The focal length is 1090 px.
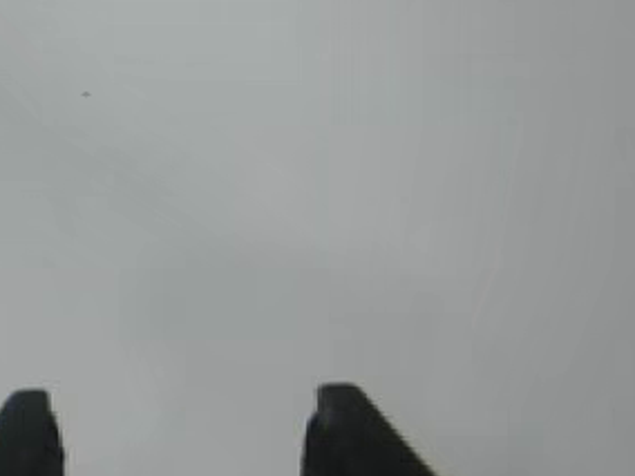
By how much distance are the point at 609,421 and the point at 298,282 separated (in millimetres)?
140

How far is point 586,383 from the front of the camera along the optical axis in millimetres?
421

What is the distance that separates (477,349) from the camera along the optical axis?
1.308ft

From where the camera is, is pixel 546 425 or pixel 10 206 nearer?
pixel 10 206

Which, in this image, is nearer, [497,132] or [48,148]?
[48,148]

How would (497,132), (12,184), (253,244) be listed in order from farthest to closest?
(497,132) > (253,244) > (12,184)

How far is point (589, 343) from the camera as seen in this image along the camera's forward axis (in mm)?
420

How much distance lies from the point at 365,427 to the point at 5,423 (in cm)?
3.5

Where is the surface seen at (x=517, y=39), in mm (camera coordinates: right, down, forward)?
(69, -69, 390)

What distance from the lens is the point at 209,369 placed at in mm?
354

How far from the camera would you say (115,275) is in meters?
0.34

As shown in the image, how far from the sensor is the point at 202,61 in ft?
1.11

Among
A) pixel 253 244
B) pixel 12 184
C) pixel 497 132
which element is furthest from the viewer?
pixel 497 132

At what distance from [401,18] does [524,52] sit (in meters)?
0.05

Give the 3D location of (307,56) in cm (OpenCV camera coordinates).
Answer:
(-0.3, -5.9, 35.6)

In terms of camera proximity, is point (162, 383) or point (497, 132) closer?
point (162, 383)

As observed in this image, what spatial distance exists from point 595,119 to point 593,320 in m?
0.07

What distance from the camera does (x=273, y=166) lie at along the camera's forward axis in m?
0.35

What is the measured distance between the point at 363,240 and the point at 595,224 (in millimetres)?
94

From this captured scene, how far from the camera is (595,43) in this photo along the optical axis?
1.326ft

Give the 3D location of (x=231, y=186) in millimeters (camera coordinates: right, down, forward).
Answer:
(-27, -16, 350)

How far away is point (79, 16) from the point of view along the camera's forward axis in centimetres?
32.1

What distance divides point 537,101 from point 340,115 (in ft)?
0.25
